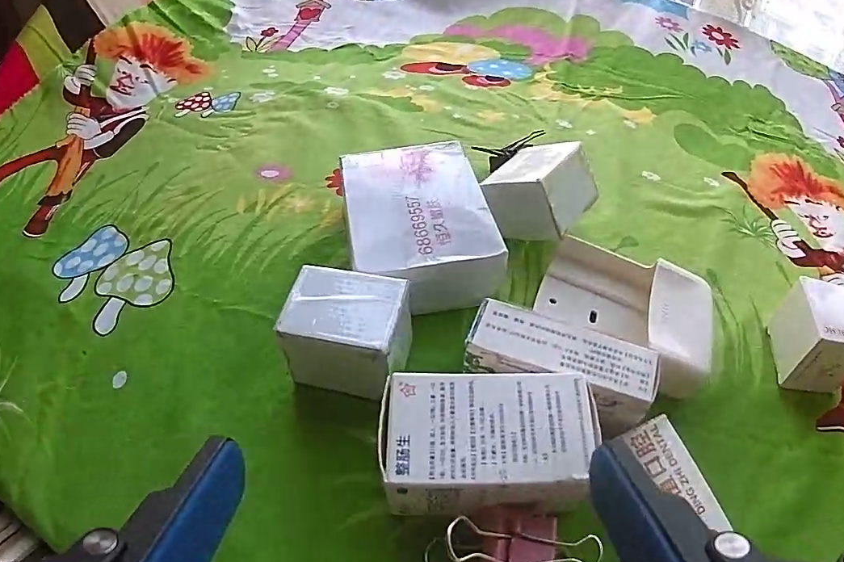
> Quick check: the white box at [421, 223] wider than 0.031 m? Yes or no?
Yes
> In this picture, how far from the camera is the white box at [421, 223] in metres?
0.216 m
